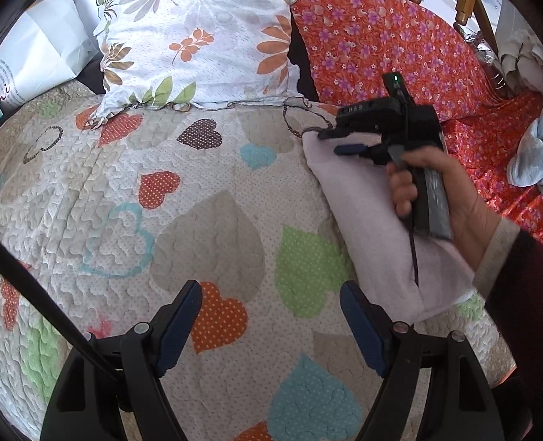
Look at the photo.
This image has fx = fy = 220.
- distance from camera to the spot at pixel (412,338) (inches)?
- Roughly 2.3 in.
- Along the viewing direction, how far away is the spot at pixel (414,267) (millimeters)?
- Estimated at 173 mm.
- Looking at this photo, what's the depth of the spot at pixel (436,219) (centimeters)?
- Maybe 16.0 cm.
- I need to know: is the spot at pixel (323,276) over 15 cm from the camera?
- Yes.
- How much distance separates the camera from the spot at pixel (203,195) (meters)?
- It's about 0.248 m away.
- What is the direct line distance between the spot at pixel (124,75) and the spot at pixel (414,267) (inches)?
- Roughly 21.3 in.
